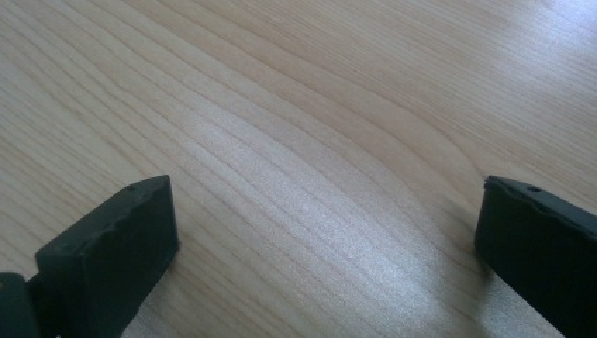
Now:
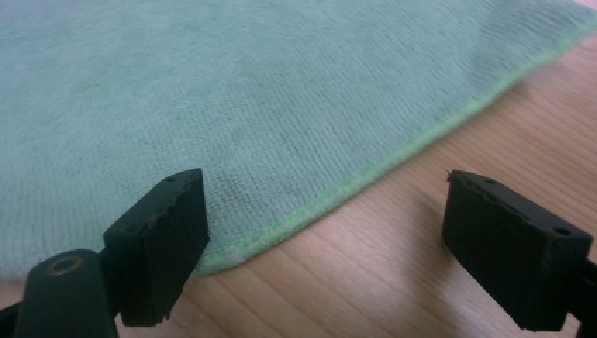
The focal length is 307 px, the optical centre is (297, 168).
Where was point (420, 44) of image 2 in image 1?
out of view
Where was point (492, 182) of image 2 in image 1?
on the gripper
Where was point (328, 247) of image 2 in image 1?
[259, 37]
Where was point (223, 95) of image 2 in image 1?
out of view
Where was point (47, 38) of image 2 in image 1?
out of view
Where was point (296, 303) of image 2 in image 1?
[232, 66]
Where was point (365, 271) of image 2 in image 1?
[284, 50]
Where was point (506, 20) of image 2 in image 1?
out of view
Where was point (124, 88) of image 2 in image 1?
out of view
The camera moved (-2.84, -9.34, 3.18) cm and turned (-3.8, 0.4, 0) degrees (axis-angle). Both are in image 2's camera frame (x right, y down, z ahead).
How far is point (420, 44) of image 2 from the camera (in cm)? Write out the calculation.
Same point in image 1: out of view, so can't triangulate
Estimated depth ≈ 11.8 cm
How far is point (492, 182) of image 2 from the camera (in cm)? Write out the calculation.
Same point in image 1: it moves with the camera, so can't triangulate
Estimated depth ≈ 8.1 cm
